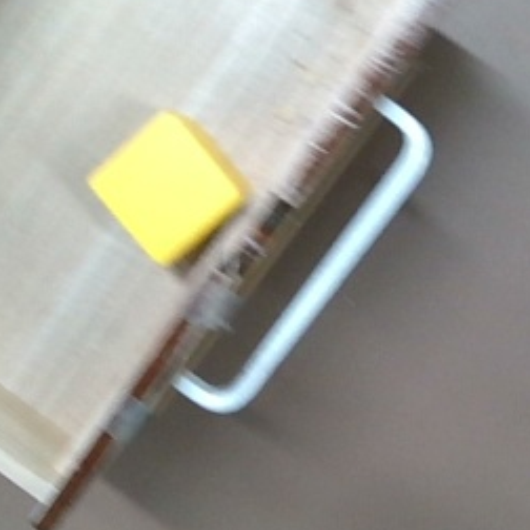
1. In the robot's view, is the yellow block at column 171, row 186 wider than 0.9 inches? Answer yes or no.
Yes.
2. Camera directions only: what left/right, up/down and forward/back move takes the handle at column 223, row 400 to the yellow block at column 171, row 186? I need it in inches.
0.7 left, 3.8 up, 1.2 back
